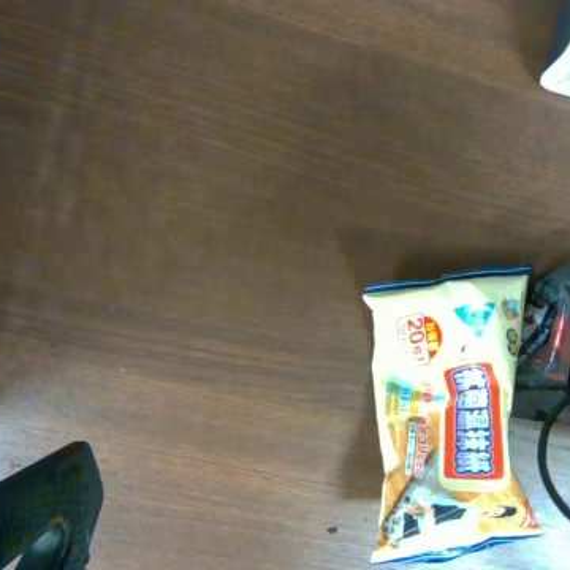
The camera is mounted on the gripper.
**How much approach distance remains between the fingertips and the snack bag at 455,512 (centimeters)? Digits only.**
18.2

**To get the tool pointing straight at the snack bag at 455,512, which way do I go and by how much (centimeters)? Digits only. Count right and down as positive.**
[7.0, 22.8]

